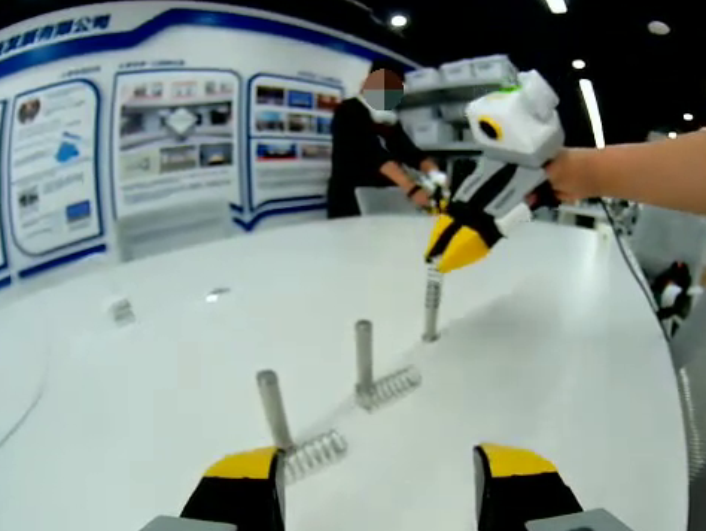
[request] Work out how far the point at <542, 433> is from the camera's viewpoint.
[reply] Roughly 0.163 meters.
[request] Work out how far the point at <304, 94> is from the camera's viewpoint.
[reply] Roughly 2.379 meters.
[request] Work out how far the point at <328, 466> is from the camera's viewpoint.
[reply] Roughly 0.158 meters.
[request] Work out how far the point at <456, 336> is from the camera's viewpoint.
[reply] Roughly 0.309 meters.
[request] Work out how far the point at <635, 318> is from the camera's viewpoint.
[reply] Roughly 0.313 meters.
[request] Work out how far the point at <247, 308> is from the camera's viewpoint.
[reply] Roughly 0.408 meters.
